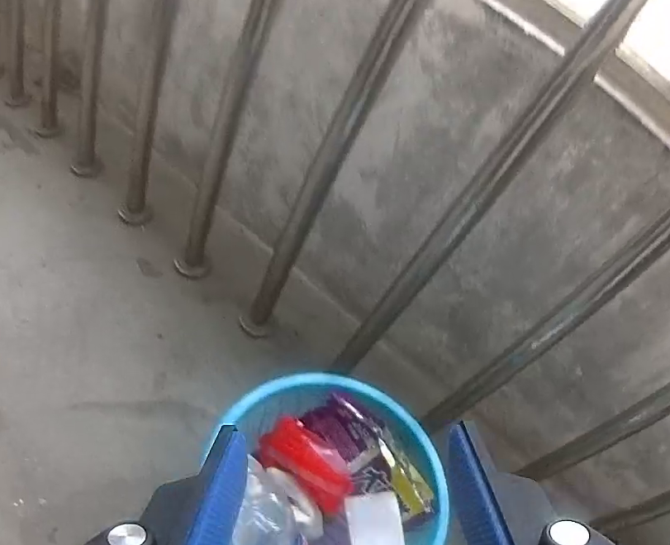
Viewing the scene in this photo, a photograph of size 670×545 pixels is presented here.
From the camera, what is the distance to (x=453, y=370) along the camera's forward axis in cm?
78.1

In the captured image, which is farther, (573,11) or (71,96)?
(71,96)

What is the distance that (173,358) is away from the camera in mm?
699

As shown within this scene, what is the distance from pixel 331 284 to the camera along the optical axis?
843mm

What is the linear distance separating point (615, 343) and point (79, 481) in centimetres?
70.9

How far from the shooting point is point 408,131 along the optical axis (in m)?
0.621

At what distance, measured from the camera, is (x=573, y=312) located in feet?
1.488

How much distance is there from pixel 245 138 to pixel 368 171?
0.221m

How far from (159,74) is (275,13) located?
0.220m

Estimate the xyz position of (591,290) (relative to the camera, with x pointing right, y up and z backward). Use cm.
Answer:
(24.0, -1.3, -43.5)

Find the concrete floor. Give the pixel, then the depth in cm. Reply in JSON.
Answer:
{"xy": [9, 349], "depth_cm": 60.7}

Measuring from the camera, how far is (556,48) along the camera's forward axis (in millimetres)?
464

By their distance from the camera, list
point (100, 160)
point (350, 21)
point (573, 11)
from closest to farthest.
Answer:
point (573, 11)
point (350, 21)
point (100, 160)

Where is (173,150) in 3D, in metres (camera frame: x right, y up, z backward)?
(-0.302, 0.231, -0.904)

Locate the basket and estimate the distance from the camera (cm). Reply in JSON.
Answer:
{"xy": [425, 456], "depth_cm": 50.4}

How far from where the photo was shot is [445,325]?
746 mm

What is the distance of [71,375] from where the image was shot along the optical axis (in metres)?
0.625

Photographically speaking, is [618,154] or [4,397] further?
[4,397]

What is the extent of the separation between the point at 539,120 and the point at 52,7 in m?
0.776

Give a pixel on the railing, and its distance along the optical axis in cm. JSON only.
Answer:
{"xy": [316, 196], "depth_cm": 57.7}
